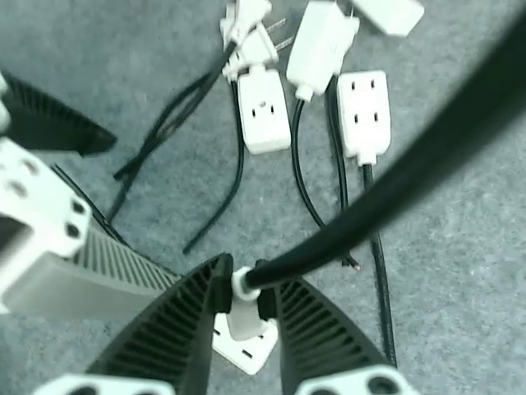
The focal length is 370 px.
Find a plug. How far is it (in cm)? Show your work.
Pixel: (362, 90)
Edge pixels: (360, 72), (369, 163)
Size in the image = √((369 − 360)² + (163 − 72)²) = 91 px
Physical size ≈ 5.8 cm
Distance from the camera = focal length × physical size / size in the image = 370 × 5.8 / 91 = 23.6 cm
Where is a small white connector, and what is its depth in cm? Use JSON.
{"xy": [325, 34], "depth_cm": 23.0}
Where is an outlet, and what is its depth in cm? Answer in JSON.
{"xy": [249, 354], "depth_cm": 20.6}
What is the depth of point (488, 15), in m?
0.26
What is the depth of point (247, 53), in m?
0.24
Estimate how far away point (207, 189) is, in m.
0.25
